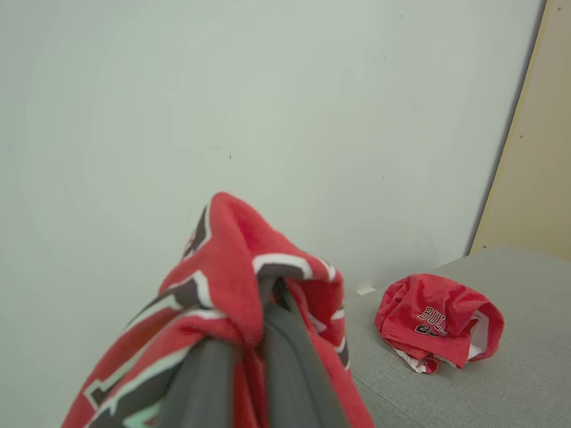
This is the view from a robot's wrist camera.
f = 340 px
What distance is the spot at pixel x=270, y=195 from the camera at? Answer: 75.6 cm
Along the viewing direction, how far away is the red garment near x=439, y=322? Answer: 53.0 cm
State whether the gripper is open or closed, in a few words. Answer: Closed, pinching fabric
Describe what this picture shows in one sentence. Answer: A gripper holds up a red garment with black and white trim, while another red garment lies crumpled on a grey surface beside a plain pale wall.
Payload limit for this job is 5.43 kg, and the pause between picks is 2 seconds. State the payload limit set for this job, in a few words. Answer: 5.43 kg
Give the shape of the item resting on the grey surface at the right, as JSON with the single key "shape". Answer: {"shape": "irregular crumpled heap"}
